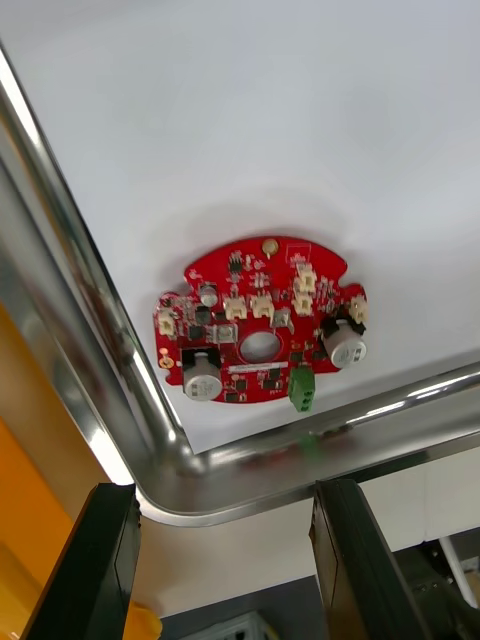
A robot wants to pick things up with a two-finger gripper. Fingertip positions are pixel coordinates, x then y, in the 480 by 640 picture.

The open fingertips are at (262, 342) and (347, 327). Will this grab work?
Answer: No

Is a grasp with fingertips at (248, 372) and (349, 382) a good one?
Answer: Yes

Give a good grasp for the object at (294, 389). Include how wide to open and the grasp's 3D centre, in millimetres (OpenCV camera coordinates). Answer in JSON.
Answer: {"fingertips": [[267, 387], [329, 382]], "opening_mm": 31, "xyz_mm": [33, 36, 189]}

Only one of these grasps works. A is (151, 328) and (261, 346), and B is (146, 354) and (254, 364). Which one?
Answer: B

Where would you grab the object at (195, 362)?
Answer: [[156, 396], [244, 331]]

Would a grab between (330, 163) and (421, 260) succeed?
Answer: No

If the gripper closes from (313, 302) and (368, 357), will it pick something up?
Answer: Yes

